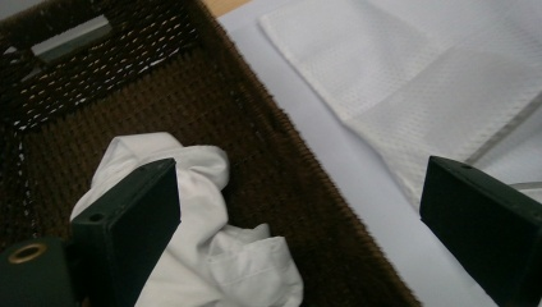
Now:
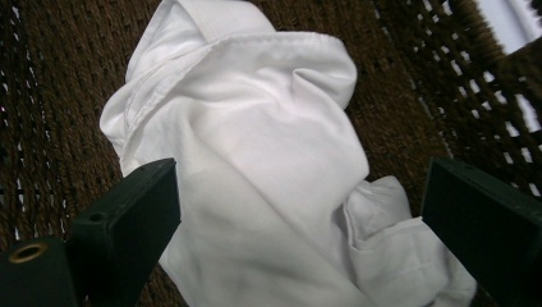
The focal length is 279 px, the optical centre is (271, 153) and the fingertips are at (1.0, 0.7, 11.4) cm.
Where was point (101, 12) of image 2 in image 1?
[79, 148]
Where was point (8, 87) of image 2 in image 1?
[11, 206]
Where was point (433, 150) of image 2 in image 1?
[293, 203]
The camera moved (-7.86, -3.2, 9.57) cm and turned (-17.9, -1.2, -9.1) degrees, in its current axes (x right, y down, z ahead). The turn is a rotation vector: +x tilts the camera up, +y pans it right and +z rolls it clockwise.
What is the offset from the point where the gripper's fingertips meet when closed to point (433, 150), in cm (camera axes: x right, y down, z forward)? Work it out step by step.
Same point in image 1: (293, 203)
Lens distortion: small
Without the rotation = (293, 203) rotated by (17.9, 1.2, 9.1) degrees = (297, 119)
Parallax in x = 297 - 433 = -136 px
Pixels from centre = 297 - 271 = 26 px
Depth = (focal length * move right - pixels from centre * move ahead) / parallax = (279 * (-7.86) - 26 * 9.57) / (-136) = (-2192.94 - 248.82) / (-136) = -2441.76 / (-136) = 18.0 cm
Right of the camera ~ 10.7 cm
Down from the camera ~ -0.2 cm
Offset = (right, down, depth) - fingertips = (10.7, -0.2, 18.0) - (1.0, 0.7, 11.4) = (9.7, -0.9, 6.6) cm
Between the fingers? no
